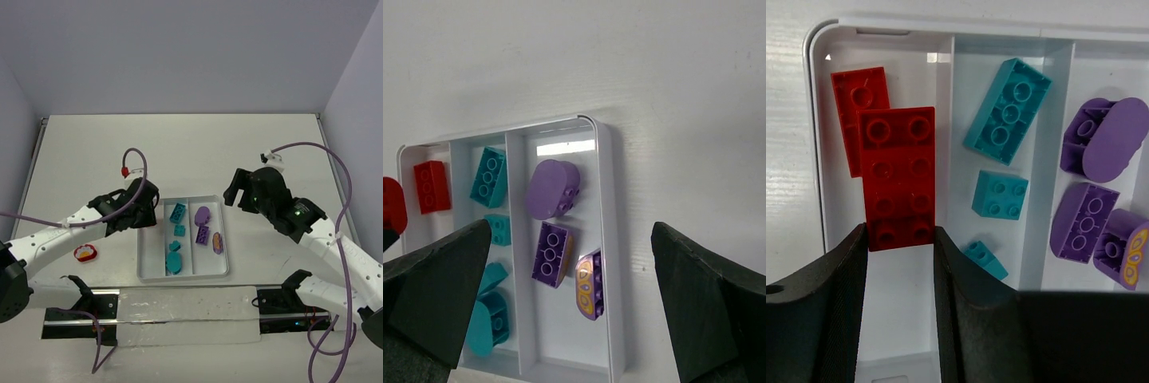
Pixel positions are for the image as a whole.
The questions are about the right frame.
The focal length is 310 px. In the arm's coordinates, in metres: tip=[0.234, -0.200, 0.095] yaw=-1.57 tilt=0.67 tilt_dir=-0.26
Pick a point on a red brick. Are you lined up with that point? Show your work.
Red brick: pixel (898, 180)
Going straight down, the gripper lands at: (900, 230)
Offset right in the picture ≈ -0.003 m
Offset up in the picture ≈ 0.027 m
Picture right, in the arm's axes = (cos(yaw), sin(yaw)) = (cos(-1.57), sin(-1.57)) = (0.001, -1.000)
Picture up, in the arm's axes = (-sin(yaw), cos(yaw)) = (1.000, 0.001)
Move = offset right × picture right + offset up × picture up = -0.003 × (0.001, -1.000) + 0.027 × (1.000, 0.001) = (0.027, 0.003) m
New position = tip + move = (0.234, -0.200) + (0.027, 0.003) = (0.261, -0.197) m
Distance to move = √(0.027² + 0.003²) = 0.027 m
Lined up (within 0.02 m)? 0.027 ≥ 0.02, so no
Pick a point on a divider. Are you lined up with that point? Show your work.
Divider: pixel (948, 143)
Going straight down, the gripper lands at: (900, 230)
Offset right in the picture ≈ 0.041 m
Offset up in the picture ≈ 0.036 m
Picture right, in the arm's axes = (cos(yaw), sin(yaw)) = (cos(-1.57), sin(-1.57)) = (0.001, -1.000)
Picture up, in the arm's axes = (-sin(yaw), cos(yaw)) = (1.000, 0.001)
Move = offset right × picture right + offset up × picture up = 0.041 × (0.001, -1.000) + 0.036 × (1.000, 0.001) = (0.036, -0.041) m
New position = tip + move = (0.234, -0.200) + (0.036, -0.041) = (0.270, -0.241) m
Distance to move = √(0.036² + (-0.041)²) = 0.055 m
Lined up (within 0.02 m)? 0.055 ≥ 0.02, so no
